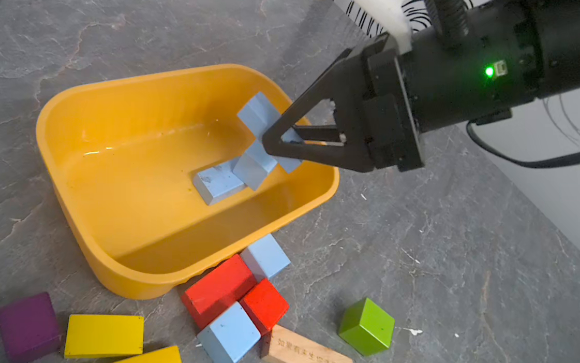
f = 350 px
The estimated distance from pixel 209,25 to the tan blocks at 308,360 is 17.2 inches.
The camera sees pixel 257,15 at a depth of 23.4 inches.
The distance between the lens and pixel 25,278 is 8.1 inches.
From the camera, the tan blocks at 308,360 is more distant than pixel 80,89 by 1.5 inches.
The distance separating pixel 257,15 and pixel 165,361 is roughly 20.9 inches.
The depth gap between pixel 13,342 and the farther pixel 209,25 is 13.5 inches.
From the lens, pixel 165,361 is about 8.6 inches away.
